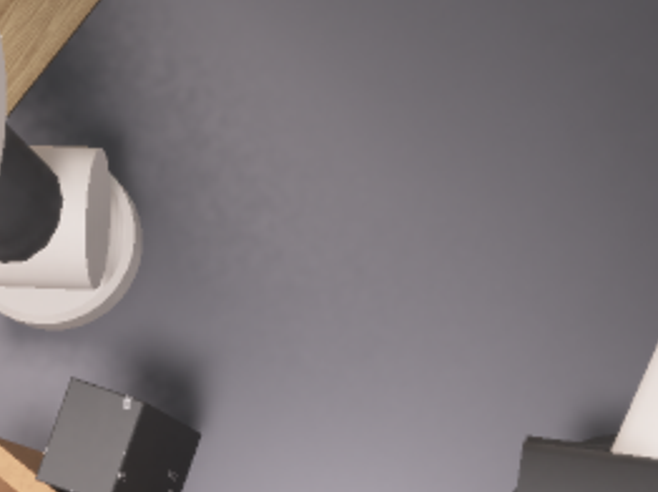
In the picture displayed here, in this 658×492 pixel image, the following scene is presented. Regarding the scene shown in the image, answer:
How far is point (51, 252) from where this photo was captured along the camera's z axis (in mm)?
1152

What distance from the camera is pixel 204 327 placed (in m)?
1.263

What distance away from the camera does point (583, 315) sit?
4.099ft

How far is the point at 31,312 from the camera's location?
48.64 inches

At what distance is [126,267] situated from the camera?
1.239 meters

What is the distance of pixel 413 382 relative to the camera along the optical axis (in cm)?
125.1
